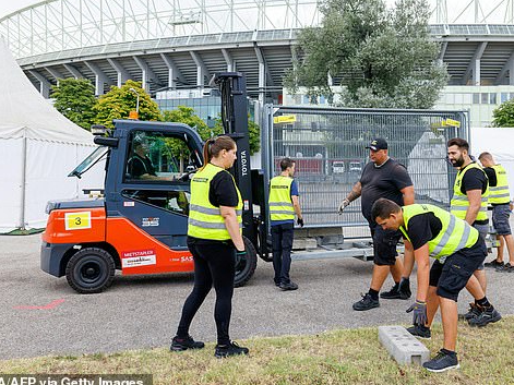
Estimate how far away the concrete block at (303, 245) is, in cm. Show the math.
Endpoints: (293, 244), (316, 244)
Physical span ~ 35.3 cm
Apparent span = 316 - 293 = 23 px
Focal length ~ 470 px
Depth = focal length * physical span / apparent span = 470 * 35.3 / 23 = 721.3 cm
